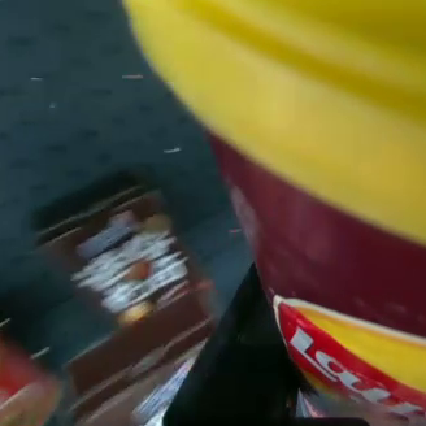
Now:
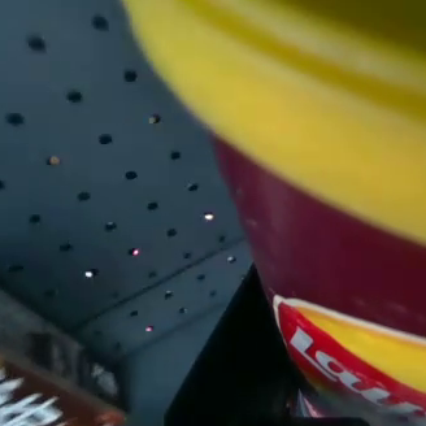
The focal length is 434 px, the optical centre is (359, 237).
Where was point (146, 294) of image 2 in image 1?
[219, 210]
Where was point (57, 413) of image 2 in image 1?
[183, 273]
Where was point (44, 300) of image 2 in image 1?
[169, 208]
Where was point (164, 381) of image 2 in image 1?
[232, 270]
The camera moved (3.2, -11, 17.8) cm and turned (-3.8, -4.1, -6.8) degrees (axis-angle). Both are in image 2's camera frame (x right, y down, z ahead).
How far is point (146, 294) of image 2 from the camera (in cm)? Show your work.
In image 1: (219, 210)
Lens distortion: small
Corrected for the turn = (219, 210) rotated by (3.8, 4.1, 6.8) degrees = (257, 167)
Parallax in y = 167 - 294 = -127 px
Pixels from centre = 167 - 237 = -70 px
Depth = (focal length * move down - pixels from centre * move ahead) / parallax = (434 * (-11) - (-70) * 17.8) / (-127) = (-4774 - (-1246)) / (-127) = -3528 / (-127) = 27.8 cm
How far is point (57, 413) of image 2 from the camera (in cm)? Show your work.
In image 1: (183, 273)
Lens distortion: small
Corrected for the turn = (183, 273) rotated by (3.8, 4.1, 6.8) degrees = (217, 225)
Parallax in y = 225 - 413 = -188 px
Pixels from centre = 225 - 237 = -12 px
Depth = (focal length * move down - pixels from centre * move ahead) / parallax = (434 * (-11) - (-12) * 17.8) / (-188) = (-4774 - (-213.6)) / (-188) = -4560.4 / (-188) = 24.3 cm
